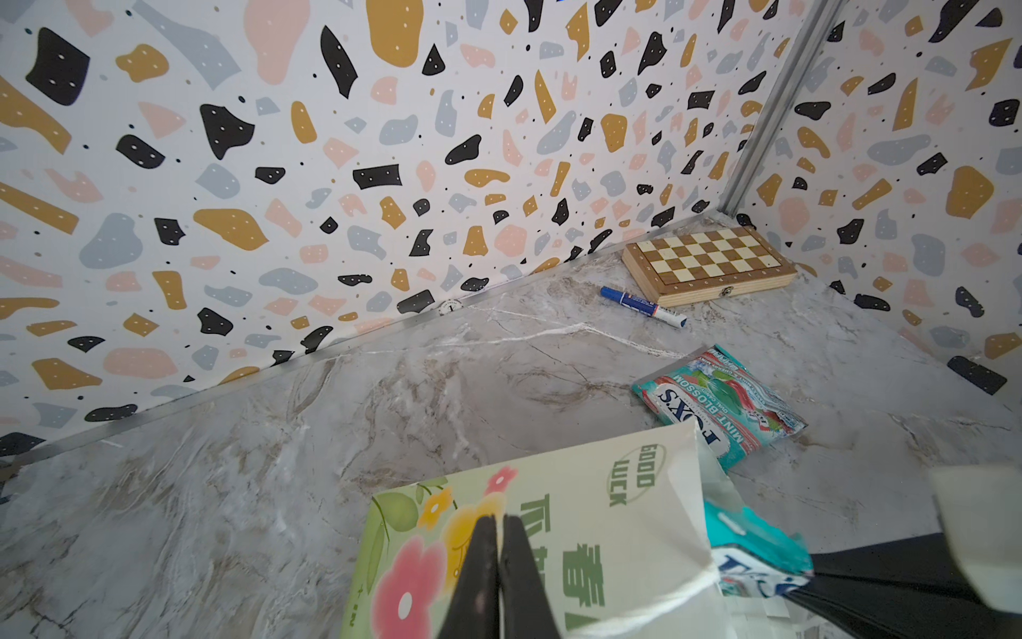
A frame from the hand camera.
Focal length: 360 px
**I want to know how far the wooden chessboard at [697, 267] is from the blue marker at [651, 309].**
4.6 inches

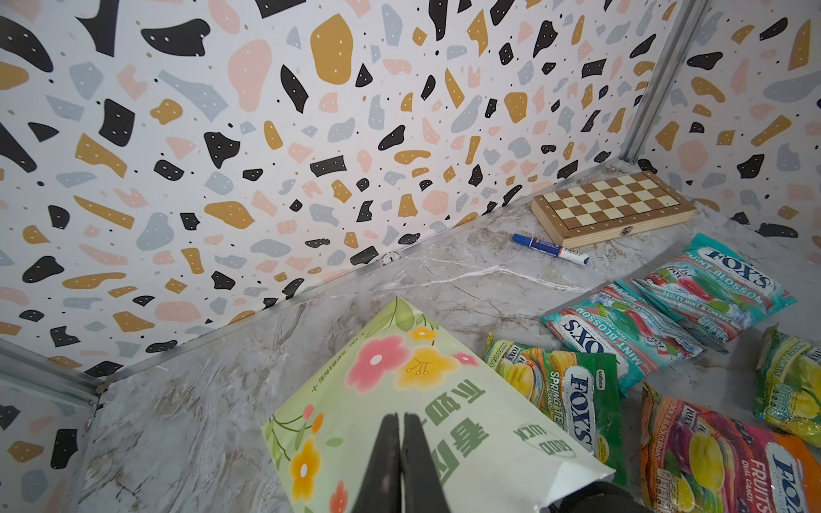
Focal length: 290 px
**I want to know how far the blue marker at [534, 243] is from the wooden chessboard at [608, 209].**
6.0 inches

